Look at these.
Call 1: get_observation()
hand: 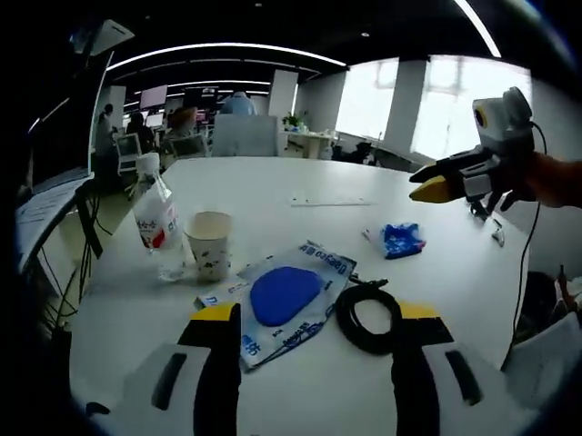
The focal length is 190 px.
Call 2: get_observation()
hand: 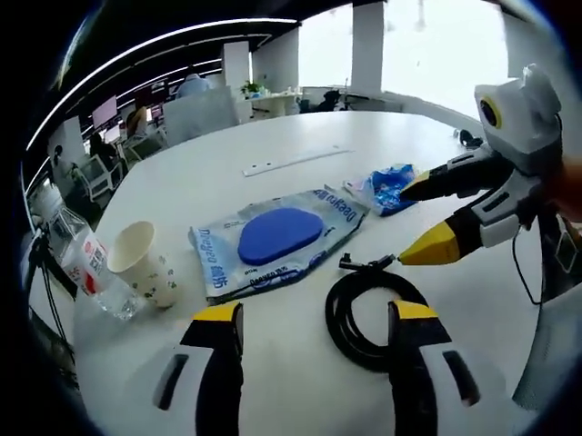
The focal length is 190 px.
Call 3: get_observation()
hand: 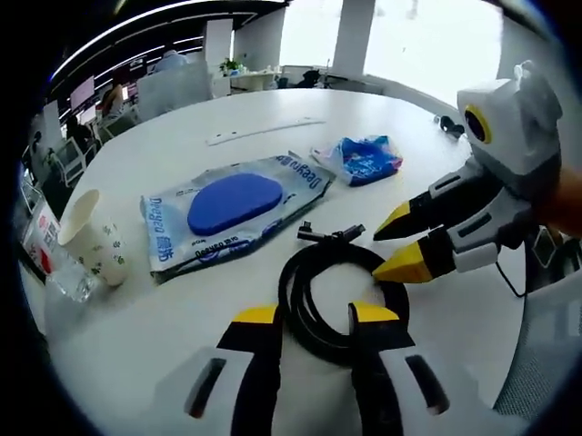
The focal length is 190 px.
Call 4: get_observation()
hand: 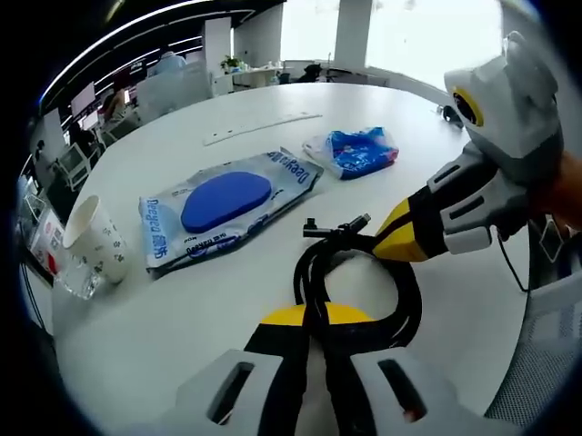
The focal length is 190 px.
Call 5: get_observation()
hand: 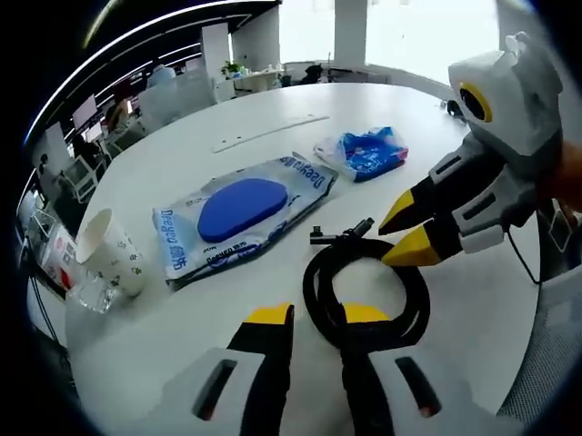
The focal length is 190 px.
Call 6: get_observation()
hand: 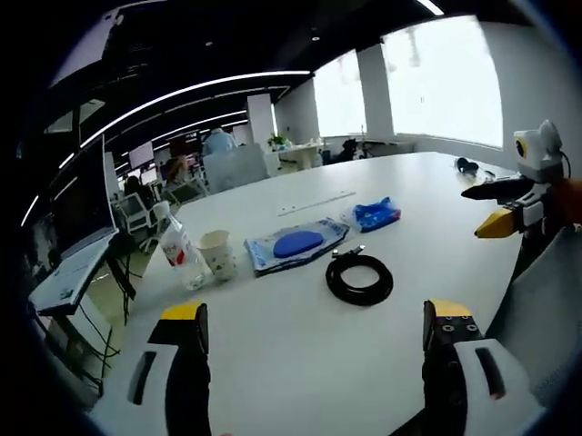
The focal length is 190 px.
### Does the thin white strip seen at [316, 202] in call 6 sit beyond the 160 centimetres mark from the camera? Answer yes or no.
No.

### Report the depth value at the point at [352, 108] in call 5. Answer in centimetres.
51 centimetres.

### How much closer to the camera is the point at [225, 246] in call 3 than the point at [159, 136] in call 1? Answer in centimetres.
219 centimetres.

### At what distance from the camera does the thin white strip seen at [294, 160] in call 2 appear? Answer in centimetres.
43 centimetres.

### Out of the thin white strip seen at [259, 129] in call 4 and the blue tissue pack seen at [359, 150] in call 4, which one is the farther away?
The thin white strip.

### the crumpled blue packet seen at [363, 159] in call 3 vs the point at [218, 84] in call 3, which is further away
The point at [218, 84] in call 3.

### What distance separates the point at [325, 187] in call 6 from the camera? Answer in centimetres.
79 centimetres.

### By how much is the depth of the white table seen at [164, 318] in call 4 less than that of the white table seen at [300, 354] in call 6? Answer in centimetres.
8 centimetres.

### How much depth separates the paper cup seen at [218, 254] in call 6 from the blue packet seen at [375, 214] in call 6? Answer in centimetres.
16 centimetres.

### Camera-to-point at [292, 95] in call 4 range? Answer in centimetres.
60 centimetres.

